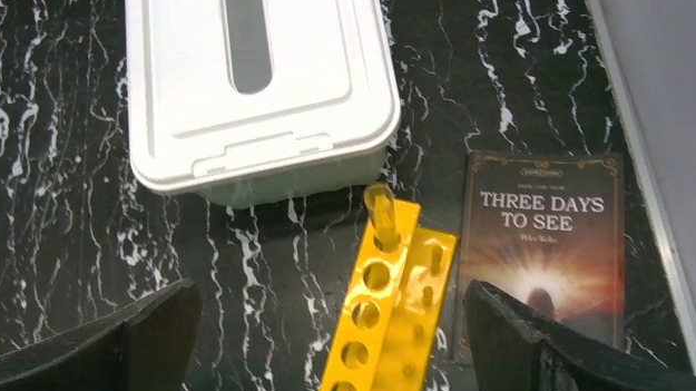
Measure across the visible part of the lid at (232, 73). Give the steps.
Physical size ≈ 21.5 cm
Opposite edges: (128, 76), (391, 69)
Size in pixels = √((391 - 128)² + (76 - 69)²) = 263 px
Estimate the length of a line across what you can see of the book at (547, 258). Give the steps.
Physical size ≈ 14.5 cm
Opposite edges: (459, 258), (624, 258)
Size in pixels = 624 - 459 = 165 px
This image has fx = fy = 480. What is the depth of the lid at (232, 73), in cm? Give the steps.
Depth = focal length · physical size / size in pixels = 480 · 21.5 / 263 = 39.2 cm
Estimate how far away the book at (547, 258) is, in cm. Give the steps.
Depth = focal length · physical size / size in pixels = 480 · 14.5 / 165 = 42.2 cm
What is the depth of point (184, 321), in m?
0.135
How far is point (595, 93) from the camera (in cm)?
49.3
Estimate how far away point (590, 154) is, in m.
0.478
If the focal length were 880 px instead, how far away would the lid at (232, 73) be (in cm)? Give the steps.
Depth = focal length · physical size / size in pixels = 880 · 21.5 / 263 = 71.9 cm
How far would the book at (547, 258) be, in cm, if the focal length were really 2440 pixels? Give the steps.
Depth = focal length · physical size / size in pixels = 2440 · 14.5 / 165 = 214.4 cm
